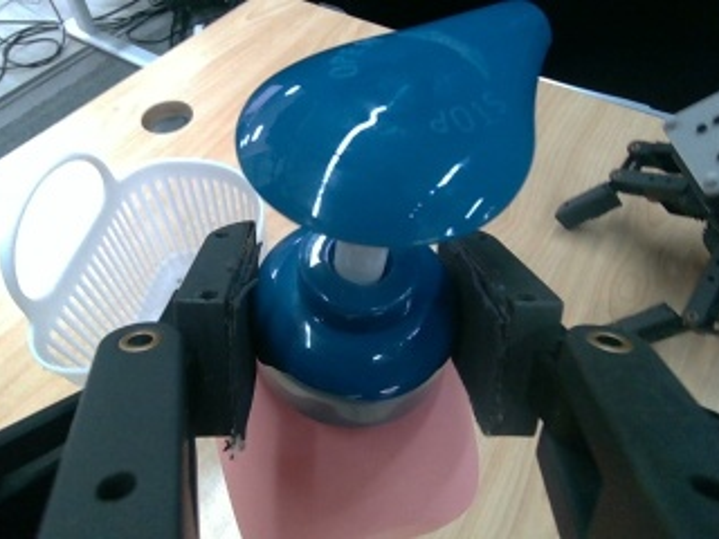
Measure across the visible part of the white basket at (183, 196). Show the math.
Physical size ≈ 12.7 cm
Edges: (24, 310), (207, 162)
Size in pixels = √((207 - 24)² + (310 - 162)²) = 235 px
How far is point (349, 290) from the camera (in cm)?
8.7
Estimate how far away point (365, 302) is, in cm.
8.7
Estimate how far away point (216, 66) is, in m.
0.514
